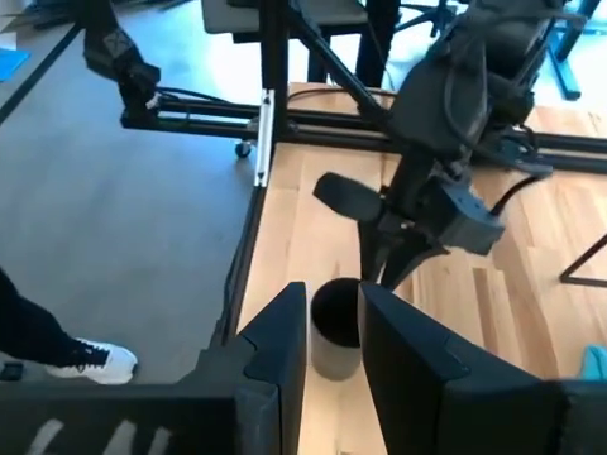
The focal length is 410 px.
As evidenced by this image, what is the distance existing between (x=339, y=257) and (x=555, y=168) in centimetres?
45.0

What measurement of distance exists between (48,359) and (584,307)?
145.2cm

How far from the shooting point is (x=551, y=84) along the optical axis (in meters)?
2.567

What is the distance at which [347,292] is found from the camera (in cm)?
44.3

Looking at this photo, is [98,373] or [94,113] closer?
[98,373]

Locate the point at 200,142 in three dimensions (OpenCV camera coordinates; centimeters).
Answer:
(-55.8, -46.2, 220.7)

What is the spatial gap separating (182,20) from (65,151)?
1427mm

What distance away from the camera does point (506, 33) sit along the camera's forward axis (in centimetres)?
33.2

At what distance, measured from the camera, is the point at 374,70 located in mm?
1052

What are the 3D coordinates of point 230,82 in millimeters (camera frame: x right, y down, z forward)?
(-443, -881, 2484)

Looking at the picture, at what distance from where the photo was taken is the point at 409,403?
0.233 ft

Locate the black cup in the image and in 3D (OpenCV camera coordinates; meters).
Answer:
[334,314], at (0.034, 0.096, 0.454)

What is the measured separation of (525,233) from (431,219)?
14.61 inches

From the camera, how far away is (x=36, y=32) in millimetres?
2956

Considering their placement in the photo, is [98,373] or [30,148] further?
[30,148]

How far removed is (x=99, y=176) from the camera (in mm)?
2035

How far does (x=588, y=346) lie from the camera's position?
0.531 m

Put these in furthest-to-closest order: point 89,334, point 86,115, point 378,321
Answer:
point 86,115 → point 89,334 → point 378,321
